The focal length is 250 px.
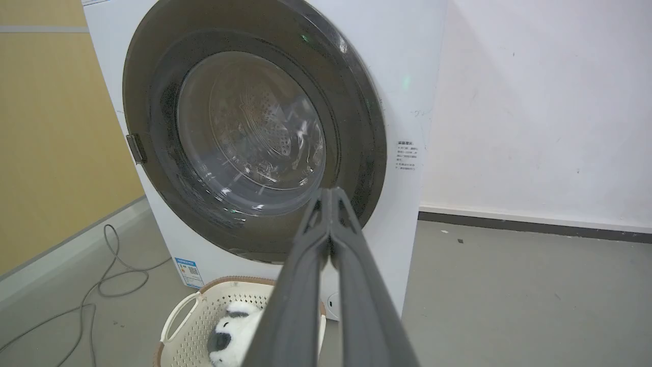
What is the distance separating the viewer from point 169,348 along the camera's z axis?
0.459 m

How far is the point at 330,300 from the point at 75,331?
27.62 inches

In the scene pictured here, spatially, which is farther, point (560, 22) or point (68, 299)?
point (68, 299)

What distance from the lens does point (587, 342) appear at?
538 mm

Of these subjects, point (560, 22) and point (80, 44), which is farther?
point (80, 44)

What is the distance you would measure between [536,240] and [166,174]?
114.6 cm

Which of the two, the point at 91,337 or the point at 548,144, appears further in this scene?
the point at 548,144

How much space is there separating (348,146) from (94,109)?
1.087 metres

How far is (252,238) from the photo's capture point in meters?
0.503

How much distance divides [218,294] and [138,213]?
0.837 m

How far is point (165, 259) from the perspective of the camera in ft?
2.882

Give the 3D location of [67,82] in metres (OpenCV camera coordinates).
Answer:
(-0.889, -0.346, 0.820)

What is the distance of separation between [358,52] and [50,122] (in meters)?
1.061

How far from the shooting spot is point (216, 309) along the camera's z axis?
581mm

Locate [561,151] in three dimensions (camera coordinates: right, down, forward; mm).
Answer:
(724, -94, 732)

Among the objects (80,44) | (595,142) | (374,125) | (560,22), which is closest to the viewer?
(374,125)

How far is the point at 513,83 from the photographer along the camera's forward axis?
2.224 feet

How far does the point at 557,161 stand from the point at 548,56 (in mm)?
324

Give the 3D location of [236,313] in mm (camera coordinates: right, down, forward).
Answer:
(-202, 304, 574)

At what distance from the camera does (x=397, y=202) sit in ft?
1.368

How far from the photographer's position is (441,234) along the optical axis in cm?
91.7

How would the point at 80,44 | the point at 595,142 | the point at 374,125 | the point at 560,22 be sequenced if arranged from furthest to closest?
the point at 80,44
the point at 595,142
the point at 560,22
the point at 374,125

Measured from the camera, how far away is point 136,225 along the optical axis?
3.537 feet
